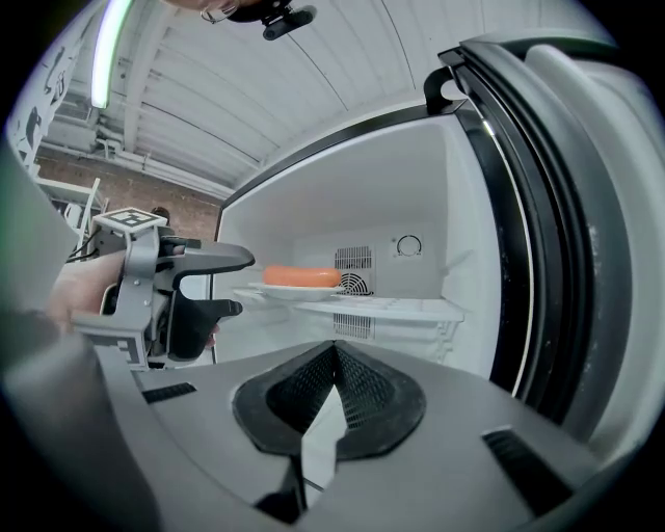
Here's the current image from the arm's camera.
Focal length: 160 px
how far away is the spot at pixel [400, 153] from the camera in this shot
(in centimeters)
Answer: 12.3
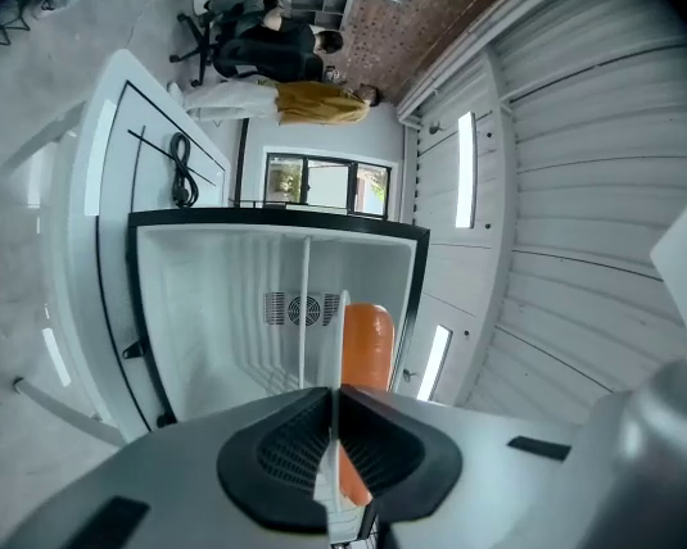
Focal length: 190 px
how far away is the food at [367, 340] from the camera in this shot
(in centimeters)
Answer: 12.1
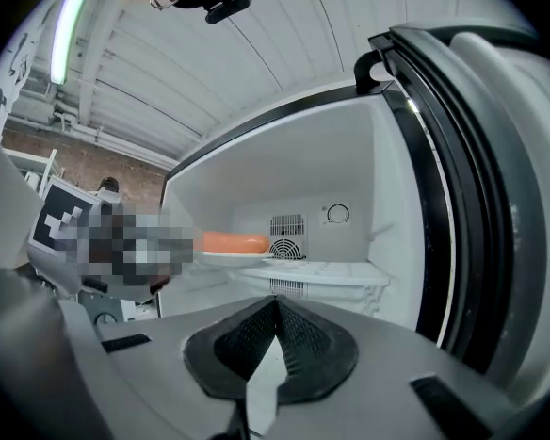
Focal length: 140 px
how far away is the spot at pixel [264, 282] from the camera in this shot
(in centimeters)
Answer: 33.7
